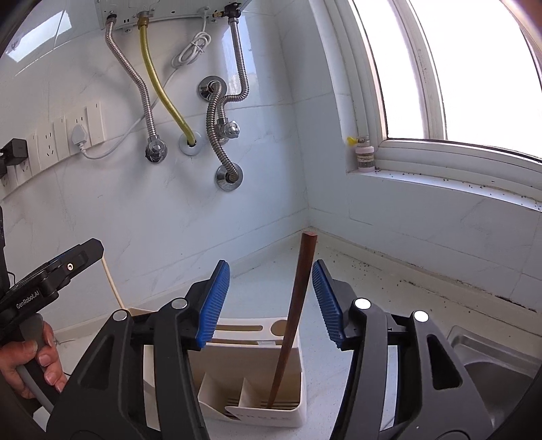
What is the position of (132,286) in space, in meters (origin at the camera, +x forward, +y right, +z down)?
(0.387, -0.317, 0.169)

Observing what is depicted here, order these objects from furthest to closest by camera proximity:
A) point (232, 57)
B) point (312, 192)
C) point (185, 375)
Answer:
point (312, 192) → point (232, 57) → point (185, 375)

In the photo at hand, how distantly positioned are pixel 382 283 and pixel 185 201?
0.462 meters

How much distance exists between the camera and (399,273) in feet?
1.252

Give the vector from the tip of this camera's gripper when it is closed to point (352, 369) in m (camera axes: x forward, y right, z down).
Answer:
(-0.081, 0.025, 0.013)

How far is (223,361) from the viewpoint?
0.518ft

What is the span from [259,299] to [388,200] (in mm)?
343

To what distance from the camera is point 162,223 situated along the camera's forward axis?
1.328 feet

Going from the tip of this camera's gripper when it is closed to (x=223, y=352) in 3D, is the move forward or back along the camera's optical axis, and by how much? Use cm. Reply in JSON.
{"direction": "forward", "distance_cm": 2.2}

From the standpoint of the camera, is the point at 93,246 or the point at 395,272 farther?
the point at 395,272

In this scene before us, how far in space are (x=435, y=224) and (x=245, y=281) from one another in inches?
17.47

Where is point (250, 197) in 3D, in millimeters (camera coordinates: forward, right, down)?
(505, -46, -40)

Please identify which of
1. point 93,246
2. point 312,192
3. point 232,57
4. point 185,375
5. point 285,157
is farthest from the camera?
point 312,192

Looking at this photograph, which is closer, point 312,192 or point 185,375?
point 185,375

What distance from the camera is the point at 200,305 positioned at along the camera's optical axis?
0.077 metres

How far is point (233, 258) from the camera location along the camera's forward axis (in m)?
0.517

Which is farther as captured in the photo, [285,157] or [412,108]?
[285,157]

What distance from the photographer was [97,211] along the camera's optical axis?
0.320 m

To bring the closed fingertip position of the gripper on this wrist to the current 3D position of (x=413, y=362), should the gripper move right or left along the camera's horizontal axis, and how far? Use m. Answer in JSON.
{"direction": "right", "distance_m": 0.049}

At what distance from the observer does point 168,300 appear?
42.6 centimetres

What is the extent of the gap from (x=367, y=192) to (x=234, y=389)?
43.5cm

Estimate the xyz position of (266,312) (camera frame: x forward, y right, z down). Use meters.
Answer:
(0.386, -0.006, 0.198)

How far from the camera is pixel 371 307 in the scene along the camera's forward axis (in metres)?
0.072

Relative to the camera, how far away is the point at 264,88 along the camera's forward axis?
0.454 meters

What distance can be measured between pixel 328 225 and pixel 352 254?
0.354ft

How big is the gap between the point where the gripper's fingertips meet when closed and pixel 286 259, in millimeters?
434

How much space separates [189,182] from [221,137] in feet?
0.396
